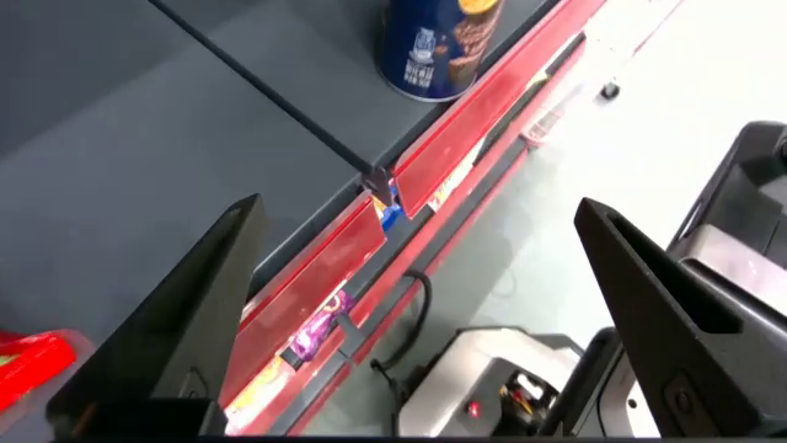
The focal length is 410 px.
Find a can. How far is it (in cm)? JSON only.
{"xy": [438, 31], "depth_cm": 21.0}
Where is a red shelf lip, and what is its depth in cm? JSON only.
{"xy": [433, 155], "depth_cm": 25.6}
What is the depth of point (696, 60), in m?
1.73
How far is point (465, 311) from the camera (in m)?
1.16
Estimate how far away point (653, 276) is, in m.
0.10
